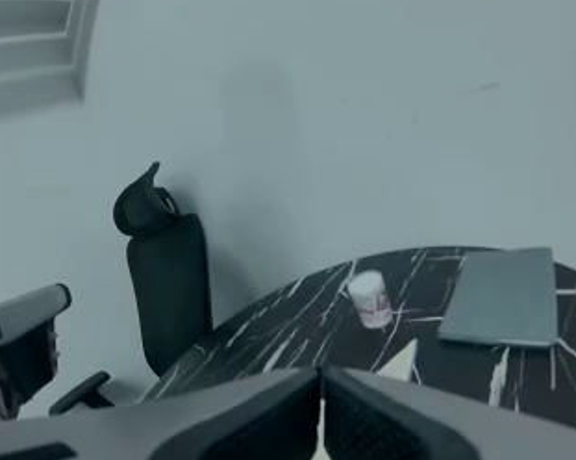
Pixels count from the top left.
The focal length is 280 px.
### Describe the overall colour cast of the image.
The image has a cool, bluish-green cast.

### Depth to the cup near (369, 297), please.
0.390 metres

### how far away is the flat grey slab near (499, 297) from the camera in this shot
0.318 metres

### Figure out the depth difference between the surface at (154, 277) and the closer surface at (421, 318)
0.455 metres

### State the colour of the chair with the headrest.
The chair with the headrest is black.

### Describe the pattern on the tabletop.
The tabletop has a marble-like pattern of irregular pale veins on a dark background.

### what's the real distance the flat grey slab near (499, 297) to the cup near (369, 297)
0.189 metres

